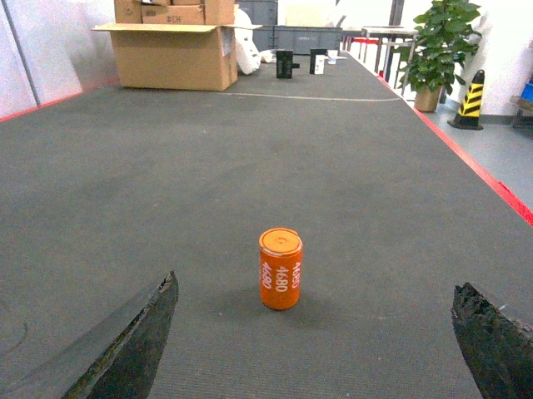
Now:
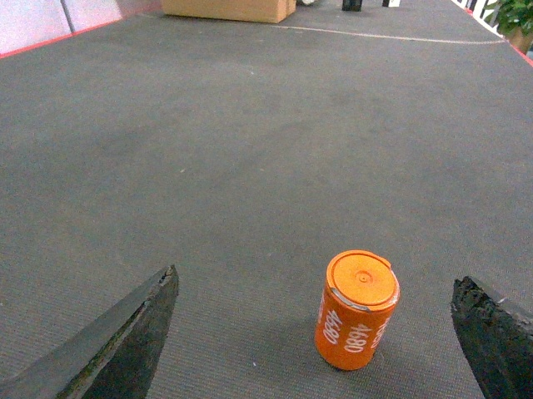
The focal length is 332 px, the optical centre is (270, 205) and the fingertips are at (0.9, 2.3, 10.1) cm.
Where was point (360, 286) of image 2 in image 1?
[279, 244]
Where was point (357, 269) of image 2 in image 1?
[277, 237]
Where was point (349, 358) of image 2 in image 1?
[280, 298]
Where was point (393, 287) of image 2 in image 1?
[298, 243]
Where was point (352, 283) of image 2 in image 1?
[274, 244]
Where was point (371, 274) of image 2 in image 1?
[286, 238]
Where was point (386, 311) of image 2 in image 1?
[294, 255]
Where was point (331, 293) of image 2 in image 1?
[262, 250]
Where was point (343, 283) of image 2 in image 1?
[269, 244]
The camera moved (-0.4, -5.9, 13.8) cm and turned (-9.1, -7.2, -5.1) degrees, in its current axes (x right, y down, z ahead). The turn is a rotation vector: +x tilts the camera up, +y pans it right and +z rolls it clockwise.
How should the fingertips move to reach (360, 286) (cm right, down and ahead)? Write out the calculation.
Match in image 1: (279, 244)
Lens distortion: small
Corrected for the turn = (279, 244) rotated by (9.1, 7.2, 5.1) degrees = (320, 194)
Shift in y = 194 - 286 = -92 px
Pixels from centre = 194 - 205 = -11 px
Depth = (focal length × move down - pixels from centre × move ahead) / shift = (332 × (-5.9) - (-11) × 13.8) / (-92) = (-1958.8 - (-151.8)) / (-92) = -1807 / (-92) = 19.6 cm
Right of the camera = (x - centre x) × depth / focal length = (360 - 270) × 19.6 / 332 = 5.3 cm
Down from the camera = (y - centre y) × depth / focal length = (286 - 205) × 19.6 / 332 = 4.8 cm
From the fingertips = (right, down, depth) - fingertips = (5.3, 4.8, 19.6) - (0.9, 2.3, 10.1) = (4.4, 2.5, 9.5) cm
Is that point where the fingertips would close? no
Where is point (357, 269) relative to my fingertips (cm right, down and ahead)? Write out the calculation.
Match in image 1: (277, 237)
Lens distortion: small
Corrected for the turn = (277, 237) rotated by (9.1, 7.2, 5.1) degrees = (318, 187)
Shift in y = 187 - 269 = -82 px
Pixels from centre = 187 - 205 = -18 px
Depth = (focal length × move down - pixels from centre × move ahead) / shift = (332 × (-5.9) - (-18) × 13.8) / (-82) = (-1958.8 - (-248.4)) / (-82) = -1710.4 / (-82) = 20.9 cm
Right of the camera = (x - centre x) × depth / focal length = (357 - 270) × 20.9 / 332 = 5.5 cm
Down from the camera = (y - centre y) × depth / focal length = (269 - 205) × 20.9 / 332 = 4.0 cm
From the fingertips = (right, down, depth) - fingertips = (5.5, 4.0, 20.9) - (0.9, 2.3, 10.1) = (4.6, 1.7, 10.8) cm
Is that point where the fingertips would close? no
